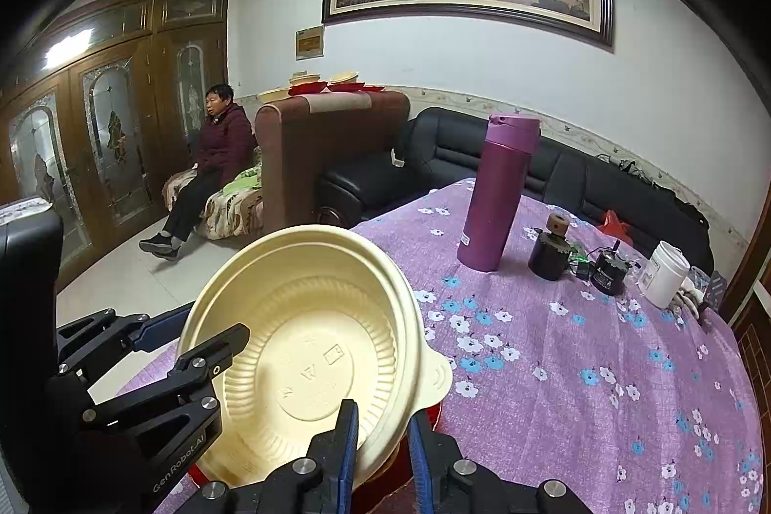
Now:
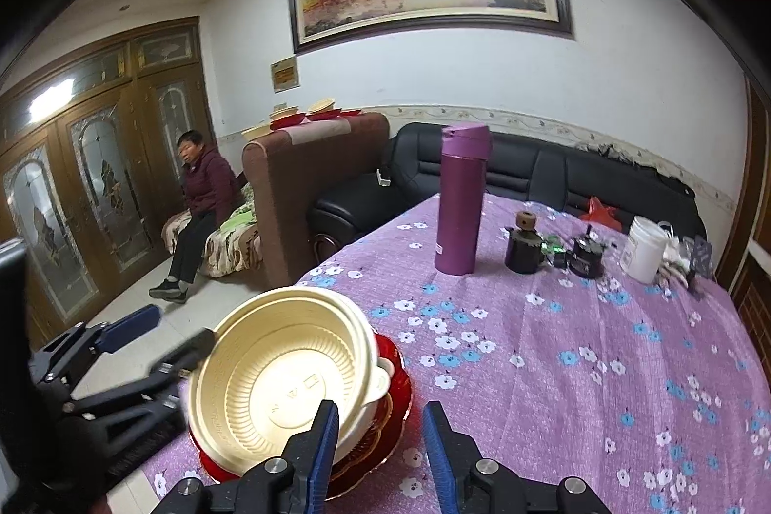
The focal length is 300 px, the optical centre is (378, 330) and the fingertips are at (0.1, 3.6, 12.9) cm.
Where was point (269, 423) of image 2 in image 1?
[281, 413]
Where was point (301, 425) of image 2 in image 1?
[322, 417]
